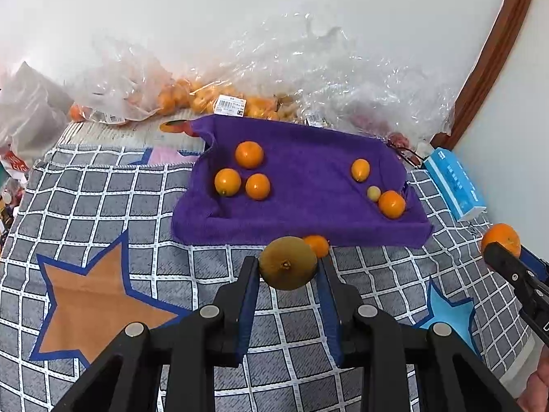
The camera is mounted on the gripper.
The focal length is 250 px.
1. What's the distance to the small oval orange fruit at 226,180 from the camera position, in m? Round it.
The small oval orange fruit at 226,180 sits about 0.30 meters away.
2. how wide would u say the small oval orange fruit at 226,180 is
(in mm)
It measures about 32 millimeters.
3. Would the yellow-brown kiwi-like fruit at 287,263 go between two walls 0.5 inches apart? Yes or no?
No.
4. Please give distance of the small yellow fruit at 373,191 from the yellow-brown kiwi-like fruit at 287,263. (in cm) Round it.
It comes to 30 centimeters.
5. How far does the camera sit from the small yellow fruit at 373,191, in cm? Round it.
The small yellow fruit at 373,191 sits about 38 centimeters away.
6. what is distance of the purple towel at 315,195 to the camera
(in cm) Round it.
I'd say 36 centimeters.
